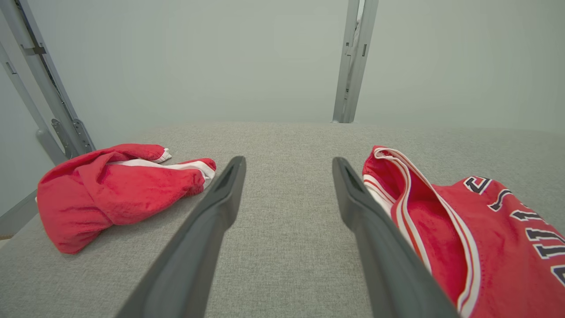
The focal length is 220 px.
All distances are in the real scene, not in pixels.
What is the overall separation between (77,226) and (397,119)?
863mm

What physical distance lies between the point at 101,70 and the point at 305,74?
68.8cm

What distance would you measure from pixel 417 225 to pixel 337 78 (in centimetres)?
60.8

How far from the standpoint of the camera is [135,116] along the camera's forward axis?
31.45 inches

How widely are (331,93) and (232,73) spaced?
342 millimetres

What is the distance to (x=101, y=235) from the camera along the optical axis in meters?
0.229

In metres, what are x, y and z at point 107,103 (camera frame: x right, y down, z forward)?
(-0.641, -0.178, 0.770)

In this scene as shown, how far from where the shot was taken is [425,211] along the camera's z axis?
0.206 meters

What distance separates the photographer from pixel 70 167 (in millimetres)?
251

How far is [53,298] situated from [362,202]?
28.1 centimetres

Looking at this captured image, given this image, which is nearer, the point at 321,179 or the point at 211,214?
the point at 211,214

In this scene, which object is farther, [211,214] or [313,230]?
[313,230]

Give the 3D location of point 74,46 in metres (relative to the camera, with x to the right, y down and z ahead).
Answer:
(-0.678, -0.343, 0.667)

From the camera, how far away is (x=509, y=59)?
65.5cm

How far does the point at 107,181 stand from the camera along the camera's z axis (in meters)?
0.228

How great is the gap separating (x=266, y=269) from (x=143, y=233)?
14.3 cm

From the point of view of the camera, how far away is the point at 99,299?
0.589 ft

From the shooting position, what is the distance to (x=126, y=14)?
0.622 m

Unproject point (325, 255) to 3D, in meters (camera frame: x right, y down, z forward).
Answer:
(0.042, 0.103, 0.212)

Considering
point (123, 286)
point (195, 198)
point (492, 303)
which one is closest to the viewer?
point (492, 303)

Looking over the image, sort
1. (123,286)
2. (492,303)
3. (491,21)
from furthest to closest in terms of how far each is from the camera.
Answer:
(491,21) > (123,286) > (492,303)

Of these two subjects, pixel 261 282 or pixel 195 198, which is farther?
pixel 195 198

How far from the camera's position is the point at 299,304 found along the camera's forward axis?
18.0 cm
